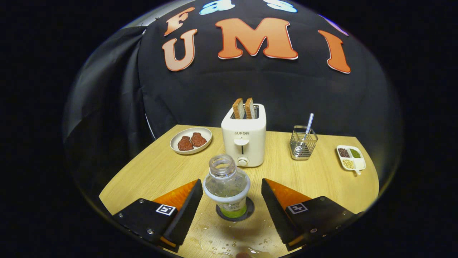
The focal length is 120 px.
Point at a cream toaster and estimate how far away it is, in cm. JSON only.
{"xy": [244, 131], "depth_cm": 28.0}
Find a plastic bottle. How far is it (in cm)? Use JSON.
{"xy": [226, 182], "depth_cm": 12.6}
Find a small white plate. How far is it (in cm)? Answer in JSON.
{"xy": [204, 131], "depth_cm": 55.5}
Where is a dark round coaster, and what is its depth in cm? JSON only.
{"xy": [250, 205], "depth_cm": 22.1}
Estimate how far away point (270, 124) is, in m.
0.547
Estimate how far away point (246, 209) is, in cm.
21.0
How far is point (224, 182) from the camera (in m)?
0.126
